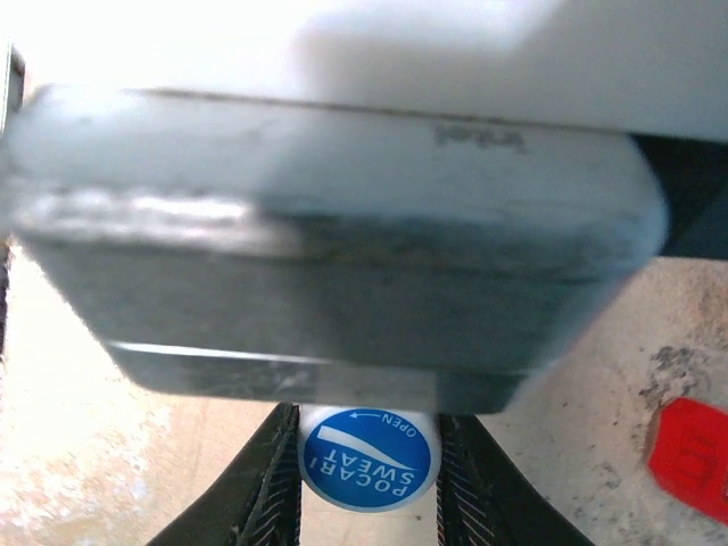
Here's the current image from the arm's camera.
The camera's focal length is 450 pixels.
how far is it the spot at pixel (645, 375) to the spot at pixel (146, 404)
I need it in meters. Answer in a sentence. It comes to 0.305 m.
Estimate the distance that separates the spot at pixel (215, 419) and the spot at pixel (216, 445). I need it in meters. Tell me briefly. Best guess: 0.014 m.
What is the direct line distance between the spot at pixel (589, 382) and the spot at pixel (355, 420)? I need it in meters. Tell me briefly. Just about 0.251 m.
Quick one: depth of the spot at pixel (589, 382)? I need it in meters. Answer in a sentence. The camera is 0.283 m from the spot at pixel (589, 382).
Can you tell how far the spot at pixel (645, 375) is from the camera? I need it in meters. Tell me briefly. Roughly 0.292 m.
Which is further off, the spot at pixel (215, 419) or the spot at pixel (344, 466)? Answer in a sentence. The spot at pixel (215, 419) is deeper.
